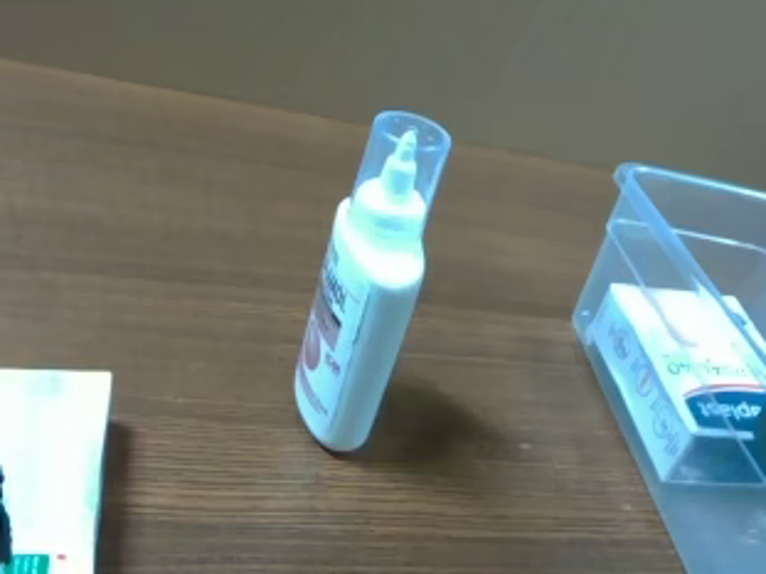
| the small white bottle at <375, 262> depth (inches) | 11 |
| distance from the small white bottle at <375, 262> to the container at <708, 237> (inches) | 10 |
